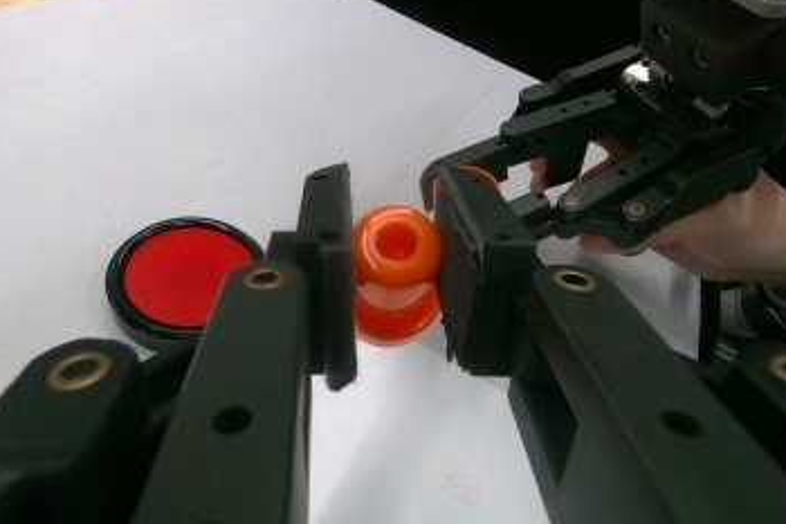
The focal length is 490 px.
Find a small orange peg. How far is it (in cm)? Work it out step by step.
Pixel: (396, 239)
Edge pixels: (398, 205), (398, 345)
Apparent size = 345 - 205 = 140 px
Real size ≈ 3.1 cm
Depth = focal length × real size / apparent size = 490 × 3.1 / 140 = 10.8 cm
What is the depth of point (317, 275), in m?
0.082
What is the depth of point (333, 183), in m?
0.102
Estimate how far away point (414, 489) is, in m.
0.185
